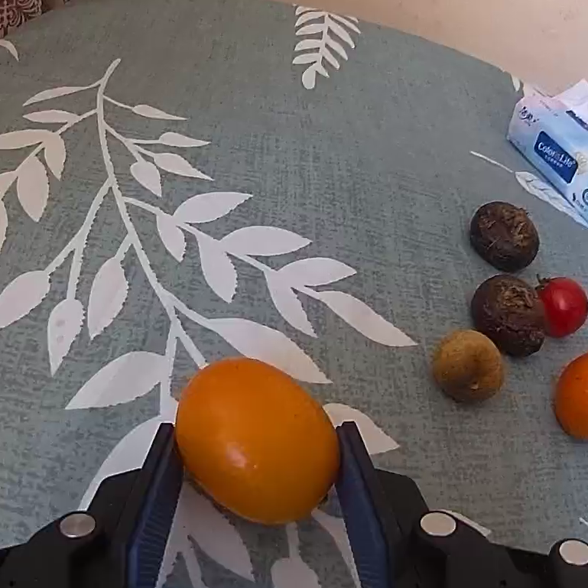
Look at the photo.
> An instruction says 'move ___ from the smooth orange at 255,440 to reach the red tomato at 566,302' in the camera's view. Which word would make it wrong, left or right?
left
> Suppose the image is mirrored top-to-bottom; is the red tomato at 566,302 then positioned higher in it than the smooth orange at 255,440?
no
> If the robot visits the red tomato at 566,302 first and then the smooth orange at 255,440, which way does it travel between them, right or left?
left
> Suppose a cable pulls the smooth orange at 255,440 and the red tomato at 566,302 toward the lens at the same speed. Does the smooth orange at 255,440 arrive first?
yes
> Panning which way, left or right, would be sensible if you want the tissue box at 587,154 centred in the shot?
right
